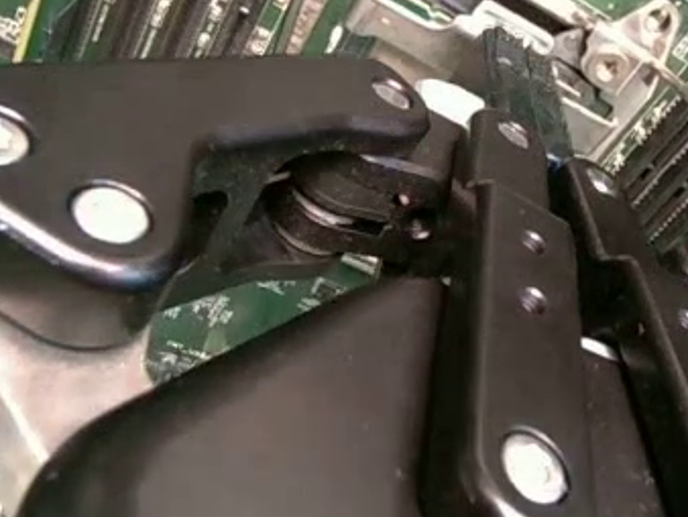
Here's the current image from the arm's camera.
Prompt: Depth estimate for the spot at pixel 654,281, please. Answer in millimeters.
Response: The depth is 102 mm.

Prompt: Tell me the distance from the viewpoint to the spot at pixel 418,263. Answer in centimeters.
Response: Roughly 12 cm.

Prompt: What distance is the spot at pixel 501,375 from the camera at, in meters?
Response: It's about 0.07 m away.

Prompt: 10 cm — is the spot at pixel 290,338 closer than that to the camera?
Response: Yep

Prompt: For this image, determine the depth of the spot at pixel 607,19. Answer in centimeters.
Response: About 16 cm.

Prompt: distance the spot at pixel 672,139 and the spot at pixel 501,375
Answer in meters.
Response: Just about 0.12 m.

